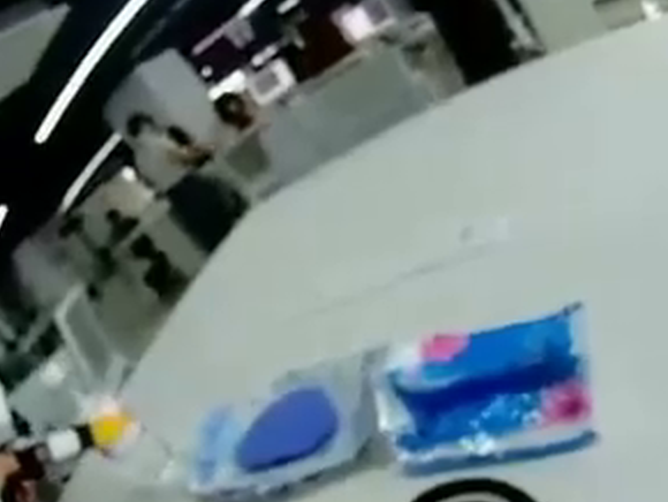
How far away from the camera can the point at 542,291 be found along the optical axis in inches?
13.23

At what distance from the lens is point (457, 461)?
25.8cm

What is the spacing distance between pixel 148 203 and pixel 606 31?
412.5cm

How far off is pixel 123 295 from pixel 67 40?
249.7cm

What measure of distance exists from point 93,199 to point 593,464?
5.178m

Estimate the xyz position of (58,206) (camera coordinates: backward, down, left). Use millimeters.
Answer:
(-4583, -595, 2905)

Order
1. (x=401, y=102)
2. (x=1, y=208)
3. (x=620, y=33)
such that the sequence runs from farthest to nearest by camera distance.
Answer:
(x=1, y=208)
(x=401, y=102)
(x=620, y=33)

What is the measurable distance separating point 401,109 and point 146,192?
13.171ft

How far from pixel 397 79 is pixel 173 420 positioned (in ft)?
2.868

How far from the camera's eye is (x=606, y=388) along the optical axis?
235mm

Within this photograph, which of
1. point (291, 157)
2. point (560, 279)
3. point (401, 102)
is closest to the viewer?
point (560, 279)

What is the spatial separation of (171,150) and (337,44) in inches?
70.10

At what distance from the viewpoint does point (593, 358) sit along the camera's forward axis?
0.846 ft

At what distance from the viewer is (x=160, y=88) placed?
4209 millimetres

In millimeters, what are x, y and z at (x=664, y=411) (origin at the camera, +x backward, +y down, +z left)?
(-199, 76, -170)

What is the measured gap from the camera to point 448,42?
100.73 inches

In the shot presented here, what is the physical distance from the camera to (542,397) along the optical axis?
25.1 centimetres

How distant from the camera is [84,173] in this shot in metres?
4.547

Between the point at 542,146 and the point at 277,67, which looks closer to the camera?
the point at 542,146

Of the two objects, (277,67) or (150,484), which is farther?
(277,67)

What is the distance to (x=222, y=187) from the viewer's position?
371.2 cm

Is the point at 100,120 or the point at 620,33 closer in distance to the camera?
the point at 620,33

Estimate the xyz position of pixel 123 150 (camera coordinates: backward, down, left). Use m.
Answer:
(-4.509, -1.067, 2.098)
